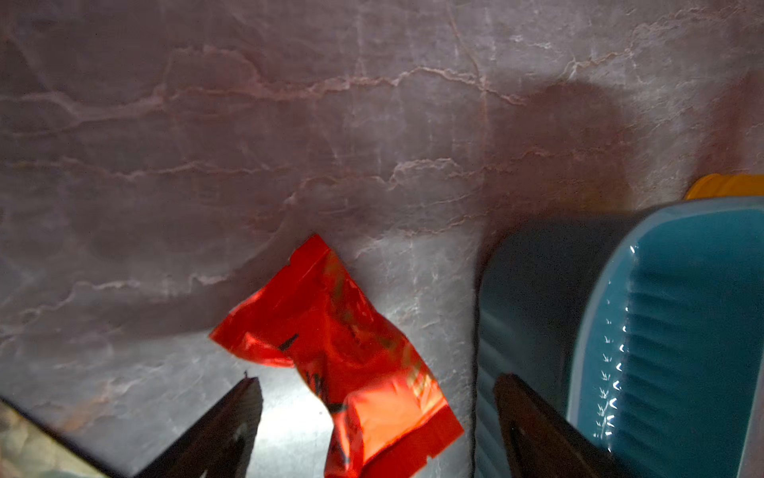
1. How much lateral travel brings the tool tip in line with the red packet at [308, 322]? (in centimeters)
Should be 2.5cm left.
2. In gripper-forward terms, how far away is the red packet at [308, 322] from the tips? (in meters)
0.010m in the pointing direction.
